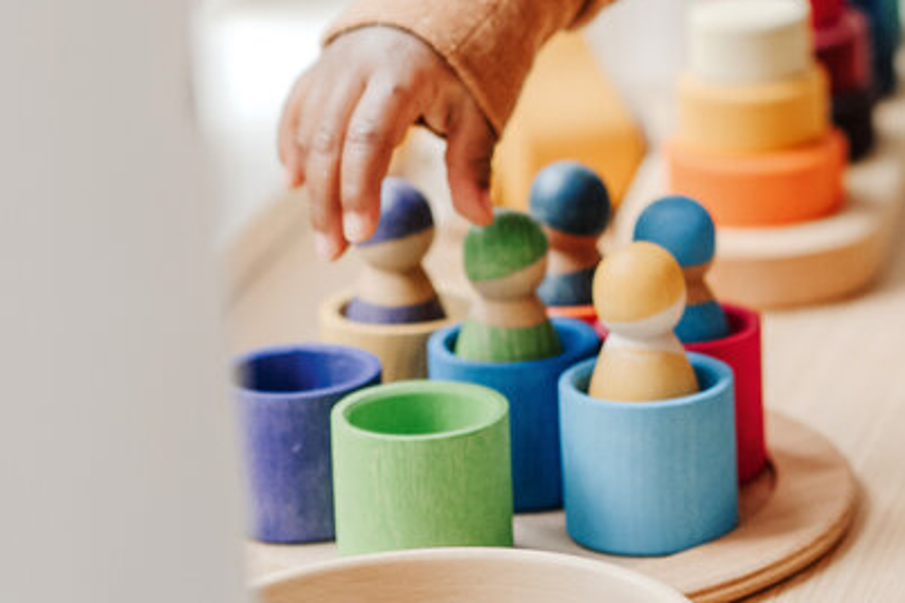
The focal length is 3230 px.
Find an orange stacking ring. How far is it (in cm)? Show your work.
Location: (762, 181)
Edges: (669, 181), (843, 181)
Apparent size = 843 - 669 = 174 px
Physical size ≈ 6.2 cm
Distance = focal length · physical size / apparent size = 3230 · 6.2 / 174 = 115.1 cm
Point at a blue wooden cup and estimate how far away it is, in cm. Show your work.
Location: (293, 435)
Edges: (280, 543), (305, 345)
Apparent size = √((305 - 280)² + (543 - 345)²) = 200 px
Physical size ≈ 5.8 cm
Distance = focal length · physical size / apparent size = 3230 · 5.8 / 200 = 93.7 cm
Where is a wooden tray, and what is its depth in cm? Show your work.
Location: (721, 565)
Edges: (253, 574), (852, 507)
Apparent size = √((852 - 253)² + (574 - 507)²) = 603 px
Physical size ≈ 17.4 cm
Distance = focal length · physical size / apparent size = 3230 · 17.4 / 603 = 93.2 cm
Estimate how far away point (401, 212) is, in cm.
97.8
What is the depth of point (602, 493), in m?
0.913
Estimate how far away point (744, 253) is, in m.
1.124
